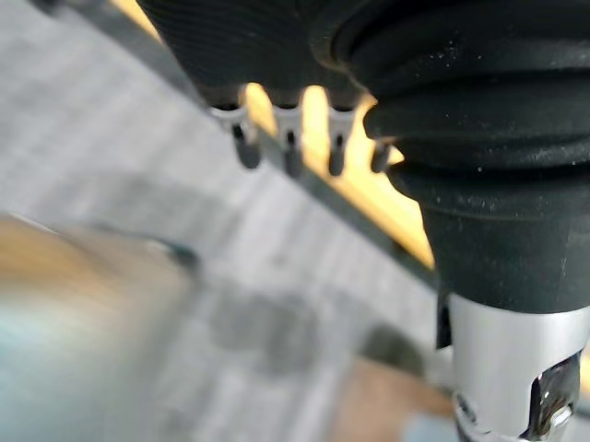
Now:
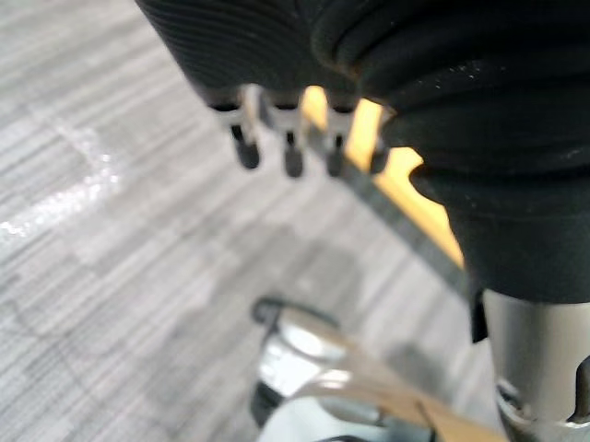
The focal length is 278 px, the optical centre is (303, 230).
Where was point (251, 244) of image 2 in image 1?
[38, 168]
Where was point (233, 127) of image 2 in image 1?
on the gripper
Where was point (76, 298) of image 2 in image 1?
out of view
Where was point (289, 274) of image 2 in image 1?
[106, 201]
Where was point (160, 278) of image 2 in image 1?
out of view
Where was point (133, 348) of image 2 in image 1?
out of view
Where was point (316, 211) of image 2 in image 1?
[134, 121]
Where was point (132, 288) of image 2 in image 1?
out of view
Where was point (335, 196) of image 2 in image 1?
[158, 103]
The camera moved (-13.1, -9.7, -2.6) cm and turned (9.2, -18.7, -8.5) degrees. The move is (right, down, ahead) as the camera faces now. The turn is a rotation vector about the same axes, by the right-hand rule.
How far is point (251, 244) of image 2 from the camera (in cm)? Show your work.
Same point in image 1: (38, 168)
Lens distortion: small
Without the rotation = (38, 168) rotated by (-9.2, 18.7, 8.5) degrees = (184, 197)
Parallax in x = 184 − 251 = -67 px
Pixels from centre = 184 − 303 = -119 px
Depth = (focal length × move right − pixels from centre × move ahead) / parallax = (278 × (-13.1) − (-119) × (-2.6)) / (-67) = (-3641.8 − 309.4) / (-67) = -3951.2 / (-67) = 59.0 cm
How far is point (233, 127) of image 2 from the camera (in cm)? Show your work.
Same point in image 1: it moves with the camera, so can't triangulate
Depth by eye ≈ 12.6 cm
